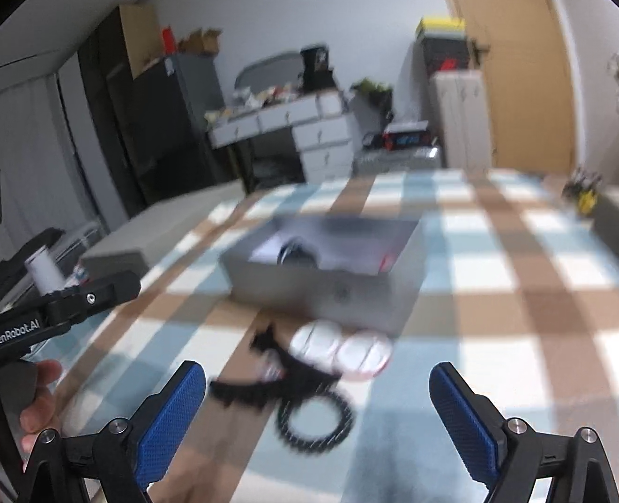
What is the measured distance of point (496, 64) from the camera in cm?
140.6

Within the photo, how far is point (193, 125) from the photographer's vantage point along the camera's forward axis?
182.4cm

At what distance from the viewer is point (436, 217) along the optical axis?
1.280ft

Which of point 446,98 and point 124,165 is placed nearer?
point 446,98

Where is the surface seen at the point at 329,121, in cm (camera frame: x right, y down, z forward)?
(11.4, -78.2, 161.3)

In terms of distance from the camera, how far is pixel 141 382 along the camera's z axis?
0.758 feet

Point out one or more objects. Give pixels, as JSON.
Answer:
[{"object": "black coil hair tie", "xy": [316, 418]}]

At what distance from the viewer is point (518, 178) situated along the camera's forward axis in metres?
0.475

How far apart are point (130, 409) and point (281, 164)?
6.571 ft

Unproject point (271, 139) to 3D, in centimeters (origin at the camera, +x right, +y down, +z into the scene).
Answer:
(-30.4, -90.0, 218.5)

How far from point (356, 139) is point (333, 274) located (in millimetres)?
1795

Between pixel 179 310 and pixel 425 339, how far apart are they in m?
0.287

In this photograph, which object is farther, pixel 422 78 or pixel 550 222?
pixel 422 78

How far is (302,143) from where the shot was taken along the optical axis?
1.723 meters

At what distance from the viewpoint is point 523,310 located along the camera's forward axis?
0.641ft

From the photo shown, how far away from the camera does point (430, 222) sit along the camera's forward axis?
0.380 m

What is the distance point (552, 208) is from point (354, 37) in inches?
77.22

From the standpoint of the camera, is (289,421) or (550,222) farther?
(550,222)
